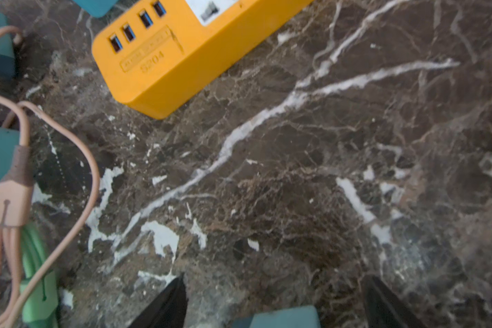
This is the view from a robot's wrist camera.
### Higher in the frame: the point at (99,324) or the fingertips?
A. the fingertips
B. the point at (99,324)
A

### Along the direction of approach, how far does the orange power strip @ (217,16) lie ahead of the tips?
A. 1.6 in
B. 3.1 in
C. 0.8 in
B

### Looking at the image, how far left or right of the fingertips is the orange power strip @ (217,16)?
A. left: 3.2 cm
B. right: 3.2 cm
A

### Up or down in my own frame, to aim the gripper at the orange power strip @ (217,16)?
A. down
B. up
B

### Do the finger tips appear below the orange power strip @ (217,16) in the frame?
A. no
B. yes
B

